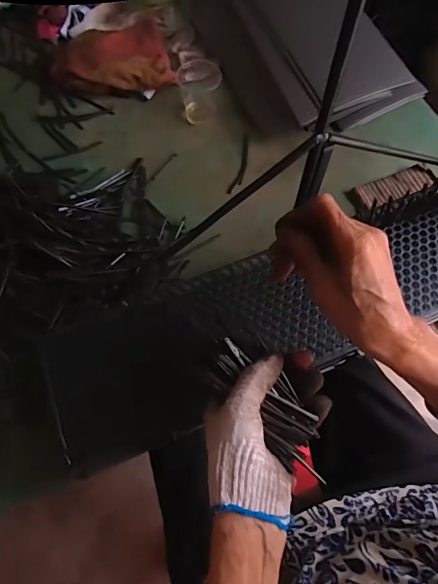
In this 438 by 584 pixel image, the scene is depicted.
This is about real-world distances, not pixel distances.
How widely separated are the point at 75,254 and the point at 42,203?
94 mm

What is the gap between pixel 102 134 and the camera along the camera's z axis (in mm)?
628

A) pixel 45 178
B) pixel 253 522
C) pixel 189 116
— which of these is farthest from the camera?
pixel 189 116

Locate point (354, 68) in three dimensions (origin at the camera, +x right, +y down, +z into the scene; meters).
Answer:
(0.209, -0.344, 0.609)

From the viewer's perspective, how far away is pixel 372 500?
450mm

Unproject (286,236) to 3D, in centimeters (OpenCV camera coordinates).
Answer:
(5.6, -4.7, 33.1)

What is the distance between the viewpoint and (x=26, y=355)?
47.7 cm

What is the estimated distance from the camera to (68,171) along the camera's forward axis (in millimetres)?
599

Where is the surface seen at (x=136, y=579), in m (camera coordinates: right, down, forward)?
(-0.189, 0.656, 0.902)

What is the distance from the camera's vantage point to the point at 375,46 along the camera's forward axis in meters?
0.60

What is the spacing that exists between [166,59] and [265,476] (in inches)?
25.96

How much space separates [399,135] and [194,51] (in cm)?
37.6

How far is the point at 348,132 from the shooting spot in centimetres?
63.7

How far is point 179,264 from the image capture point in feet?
1.76

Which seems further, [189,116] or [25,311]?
[189,116]

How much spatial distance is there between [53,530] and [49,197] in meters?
0.72

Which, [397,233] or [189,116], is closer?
[397,233]

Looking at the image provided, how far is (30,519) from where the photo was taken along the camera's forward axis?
83.1 centimetres

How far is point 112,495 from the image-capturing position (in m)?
0.93

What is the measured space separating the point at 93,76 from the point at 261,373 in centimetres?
56.1

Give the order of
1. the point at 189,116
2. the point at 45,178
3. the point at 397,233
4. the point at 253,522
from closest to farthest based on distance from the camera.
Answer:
the point at 253,522
the point at 397,233
the point at 45,178
the point at 189,116

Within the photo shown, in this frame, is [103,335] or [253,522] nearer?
[253,522]

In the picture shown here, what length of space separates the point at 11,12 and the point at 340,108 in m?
0.63
